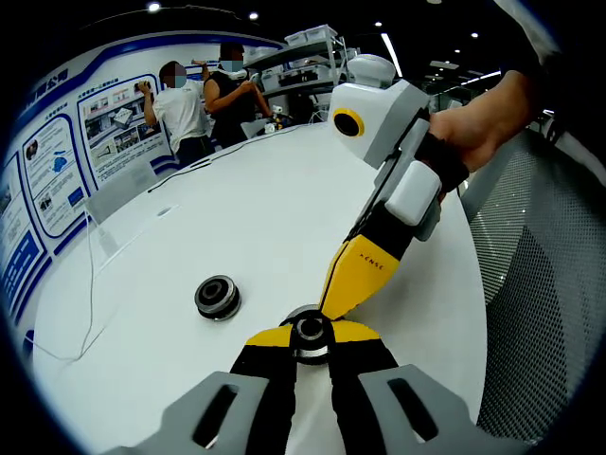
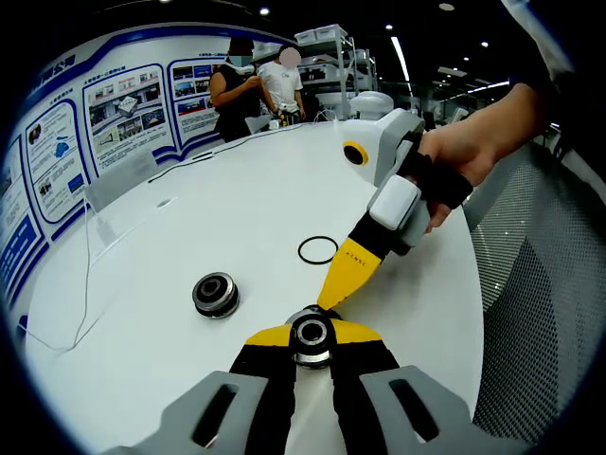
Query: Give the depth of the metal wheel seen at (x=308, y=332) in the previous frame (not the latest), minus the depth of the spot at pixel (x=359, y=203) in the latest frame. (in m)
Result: -0.161
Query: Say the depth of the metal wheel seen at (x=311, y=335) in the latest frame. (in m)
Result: 0.116
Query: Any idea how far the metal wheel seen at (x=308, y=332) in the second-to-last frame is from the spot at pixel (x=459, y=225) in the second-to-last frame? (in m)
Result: 0.222
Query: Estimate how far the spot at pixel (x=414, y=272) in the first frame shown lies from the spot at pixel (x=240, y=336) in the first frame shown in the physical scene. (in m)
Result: 0.160
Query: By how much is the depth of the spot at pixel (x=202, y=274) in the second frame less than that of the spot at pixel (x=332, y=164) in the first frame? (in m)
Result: 0.250
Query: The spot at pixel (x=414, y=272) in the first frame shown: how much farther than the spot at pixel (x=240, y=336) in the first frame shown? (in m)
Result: 0.026
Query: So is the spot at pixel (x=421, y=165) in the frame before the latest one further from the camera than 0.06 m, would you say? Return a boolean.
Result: true
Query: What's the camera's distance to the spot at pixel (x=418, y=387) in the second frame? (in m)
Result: 0.045
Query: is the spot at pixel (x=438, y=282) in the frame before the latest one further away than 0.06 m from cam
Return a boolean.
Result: true
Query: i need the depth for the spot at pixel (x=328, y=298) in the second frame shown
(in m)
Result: 0.132
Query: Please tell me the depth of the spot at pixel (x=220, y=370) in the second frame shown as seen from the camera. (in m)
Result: 0.111
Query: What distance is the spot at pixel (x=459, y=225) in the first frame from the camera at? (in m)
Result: 0.204
